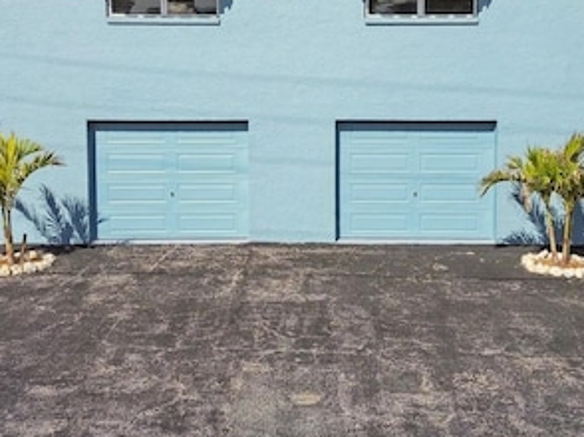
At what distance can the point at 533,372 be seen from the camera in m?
7.98

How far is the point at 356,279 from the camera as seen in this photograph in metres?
11.3

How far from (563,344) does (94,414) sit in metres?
5.00

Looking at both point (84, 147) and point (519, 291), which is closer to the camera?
point (519, 291)

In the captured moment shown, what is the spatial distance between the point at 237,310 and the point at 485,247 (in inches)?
198

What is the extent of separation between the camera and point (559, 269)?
11552mm

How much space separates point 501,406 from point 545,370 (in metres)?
1.06

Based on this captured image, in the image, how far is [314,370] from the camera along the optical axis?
807 centimetres

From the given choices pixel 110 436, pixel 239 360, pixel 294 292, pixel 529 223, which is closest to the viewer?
pixel 110 436

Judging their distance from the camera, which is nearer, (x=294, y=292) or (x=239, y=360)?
(x=239, y=360)

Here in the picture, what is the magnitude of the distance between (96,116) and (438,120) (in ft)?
18.6

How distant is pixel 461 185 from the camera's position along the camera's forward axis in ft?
43.2

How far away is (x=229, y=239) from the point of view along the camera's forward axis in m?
13.5

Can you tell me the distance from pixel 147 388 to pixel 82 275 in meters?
4.51

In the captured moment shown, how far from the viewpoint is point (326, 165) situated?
13.1 meters

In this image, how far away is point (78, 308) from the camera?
1028 cm

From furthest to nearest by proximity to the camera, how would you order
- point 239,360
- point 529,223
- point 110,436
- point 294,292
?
point 529,223
point 294,292
point 239,360
point 110,436

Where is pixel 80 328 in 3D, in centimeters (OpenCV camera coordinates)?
(-247, 128, 951)

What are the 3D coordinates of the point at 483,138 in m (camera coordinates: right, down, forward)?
(3.21, -1.35, 13.06)

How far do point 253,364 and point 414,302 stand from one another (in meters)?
2.84

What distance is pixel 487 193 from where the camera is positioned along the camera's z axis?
43.2 ft

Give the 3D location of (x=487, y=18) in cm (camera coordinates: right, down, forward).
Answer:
(320, -327, 1262)

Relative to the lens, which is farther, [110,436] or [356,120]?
[356,120]
